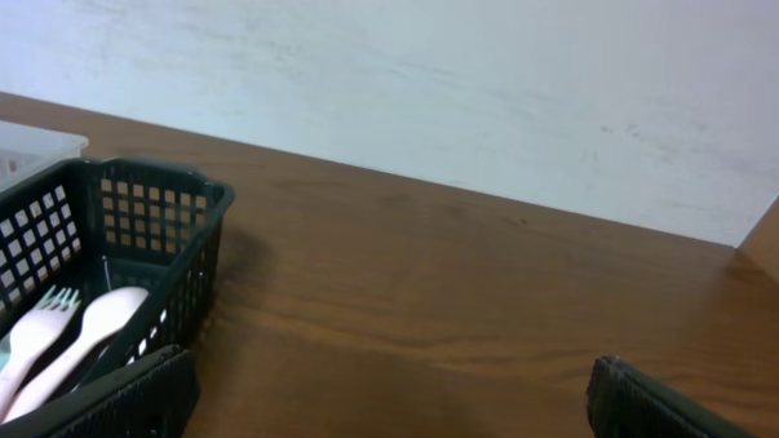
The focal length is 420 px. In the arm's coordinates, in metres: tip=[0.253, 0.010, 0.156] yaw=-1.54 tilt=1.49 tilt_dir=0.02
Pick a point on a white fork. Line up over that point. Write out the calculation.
White fork: pixel (40, 324)
Where the gripper would land: below the picture
Offset right in the picture ≈ -0.202 m
Offset up in the picture ≈ 0.131 m
Picture right, in the arm's axes = (cos(yaw), sin(yaw)) = (cos(-1.54), sin(-1.54)) = (0.031, -1.000)
Picture up, in the arm's axes = (-sin(yaw), cos(yaw)) = (1.000, 0.031)
Move = offset right × picture right + offset up × picture up = -0.202 × (0.031, -1.000) + 0.131 × (1.000, 0.031) = (0.125, 0.206) m
Target = tip + move = (0.253, 0.010) + (0.125, 0.206) = (0.378, 0.216) m
Distance to move = √(0.125² + 0.206²) = 0.241 m
Lined up before moving (within 0.02 m)? 0.241 ≥ 0.02, so no
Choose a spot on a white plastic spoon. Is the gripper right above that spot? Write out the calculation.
White plastic spoon: pixel (110, 312)
Where the gripper would land: below the picture
Offset right in the picture ≈ -0.173 m
Offset up in the picture ≈ 0.154 m
Picture right, in the arm's axes = (cos(yaw), sin(yaw)) = (cos(-1.54), sin(-1.54)) = (0.031, -1.000)
Picture up, in the arm's axes = (-sin(yaw), cos(yaw)) = (1.000, 0.031)
Move = offset right × picture right + offset up × picture up = -0.173 × (0.031, -1.000) + 0.154 × (1.000, 0.031) = (0.149, 0.178) m
Target = tip + move = (0.253, 0.010) + (0.149, 0.178) = (0.402, 0.188) m
Distance to move = √(0.149² + 0.178²) = 0.232 m
Lined up (within 0.02 m)? 0.232 ≥ 0.02, so no
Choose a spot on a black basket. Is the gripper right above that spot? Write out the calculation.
Black basket: pixel (103, 225)
Where the gripper would land: below the picture
Offset right in the picture ≈ -0.214 m
Offset up in the picture ≈ 0.224 m
Picture right, in the arm's axes = (cos(yaw), sin(yaw)) = (cos(-1.54), sin(-1.54)) = (0.031, -1.000)
Picture up, in the arm's axes = (-sin(yaw), cos(yaw)) = (1.000, 0.031)
Move = offset right × picture right + offset up × picture up = -0.214 × (0.031, -1.000) + 0.224 × (1.000, 0.031) = (0.217, 0.221) m
Target = tip + move = (0.253, 0.010) + (0.217, 0.221) = (0.470, 0.231) m
Distance to move = √(0.217² + 0.221²) = 0.310 m
Lined up (within 0.02 m)? 0.310 ≥ 0.02, so no
